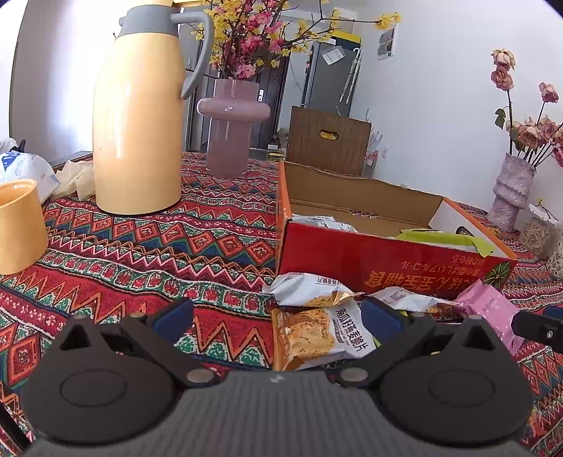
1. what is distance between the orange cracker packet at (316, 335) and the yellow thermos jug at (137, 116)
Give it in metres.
0.303 metres
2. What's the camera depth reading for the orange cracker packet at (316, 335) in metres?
0.177 metres
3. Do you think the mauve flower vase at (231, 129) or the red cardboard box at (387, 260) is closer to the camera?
The red cardboard box
